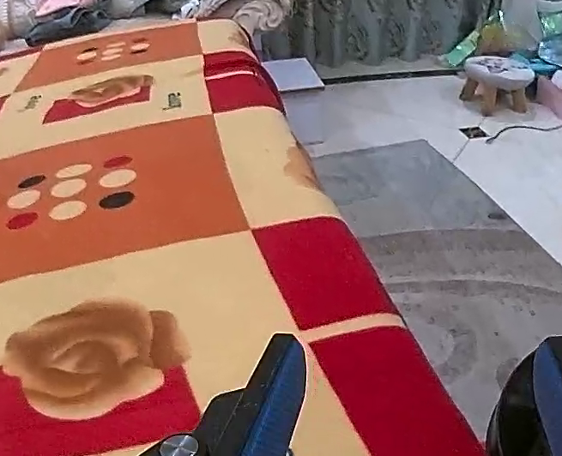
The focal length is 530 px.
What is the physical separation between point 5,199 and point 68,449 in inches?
12.99

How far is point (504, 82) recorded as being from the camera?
1718 millimetres

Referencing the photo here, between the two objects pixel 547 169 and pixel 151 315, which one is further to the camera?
pixel 547 169

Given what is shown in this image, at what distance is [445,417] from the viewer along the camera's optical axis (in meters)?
0.285

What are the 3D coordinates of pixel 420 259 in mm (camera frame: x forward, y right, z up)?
(1143, 308, -70)

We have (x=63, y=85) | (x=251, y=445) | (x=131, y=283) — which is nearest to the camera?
(x=251, y=445)

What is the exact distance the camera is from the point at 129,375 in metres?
0.328

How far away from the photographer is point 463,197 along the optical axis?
4.408ft

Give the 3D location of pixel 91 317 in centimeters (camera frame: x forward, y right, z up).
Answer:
(37.3, -14.4, -6.4)

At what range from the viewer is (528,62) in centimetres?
183.6

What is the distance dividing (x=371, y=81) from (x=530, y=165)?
0.841m

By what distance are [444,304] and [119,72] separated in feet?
2.468

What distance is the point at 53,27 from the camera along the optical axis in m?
1.256

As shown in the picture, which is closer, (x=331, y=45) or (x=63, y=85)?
(x=63, y=85)

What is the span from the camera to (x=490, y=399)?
0.824m

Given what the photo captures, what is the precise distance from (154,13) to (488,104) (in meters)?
1.205

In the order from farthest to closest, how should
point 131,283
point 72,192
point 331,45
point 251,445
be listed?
point 331,45, point 72,192, point 131,283, point 251,445

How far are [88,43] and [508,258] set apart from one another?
40.80 inches

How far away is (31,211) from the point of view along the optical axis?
495mm

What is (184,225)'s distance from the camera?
0.457 m

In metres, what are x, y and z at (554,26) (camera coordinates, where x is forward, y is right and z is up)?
(1.795, 1.053, 0.824)

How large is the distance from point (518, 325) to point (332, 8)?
1597 mm

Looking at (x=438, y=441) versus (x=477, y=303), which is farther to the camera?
(x=477, y=303)
